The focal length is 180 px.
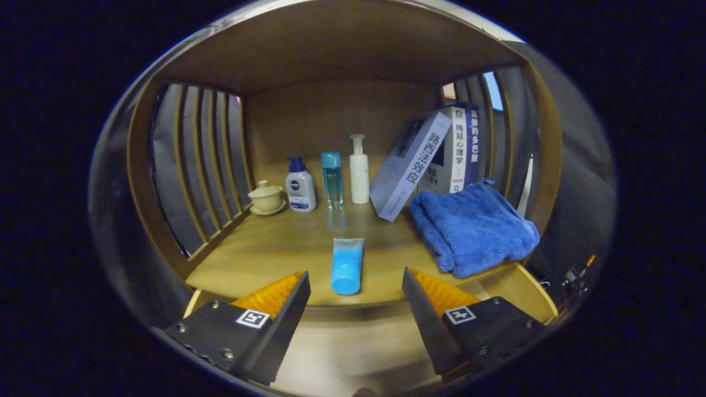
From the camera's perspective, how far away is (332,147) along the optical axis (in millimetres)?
438

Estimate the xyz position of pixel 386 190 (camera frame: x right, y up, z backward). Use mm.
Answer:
(58, 35, -354)

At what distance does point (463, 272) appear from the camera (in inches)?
6.68

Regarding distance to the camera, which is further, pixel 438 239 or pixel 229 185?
pixel 229 185

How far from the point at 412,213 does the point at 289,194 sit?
272 millimetres

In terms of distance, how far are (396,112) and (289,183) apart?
0.338 meters

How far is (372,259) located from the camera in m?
0.241

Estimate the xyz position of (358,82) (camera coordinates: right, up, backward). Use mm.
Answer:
(3, 367, -362)

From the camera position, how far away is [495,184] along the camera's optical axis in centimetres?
26.0

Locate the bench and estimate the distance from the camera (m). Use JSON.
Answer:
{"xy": [276, 248], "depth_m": 0.273}

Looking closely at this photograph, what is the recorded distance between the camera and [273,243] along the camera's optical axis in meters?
0.289

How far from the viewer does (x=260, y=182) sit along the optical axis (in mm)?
398

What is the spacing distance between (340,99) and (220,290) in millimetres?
514

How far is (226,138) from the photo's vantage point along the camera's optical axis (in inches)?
12.12

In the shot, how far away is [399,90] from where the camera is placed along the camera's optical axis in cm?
37.5

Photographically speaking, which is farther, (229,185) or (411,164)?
(229,185)

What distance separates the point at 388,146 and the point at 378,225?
251 millimetres

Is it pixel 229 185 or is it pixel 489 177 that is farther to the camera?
pixel 229 185
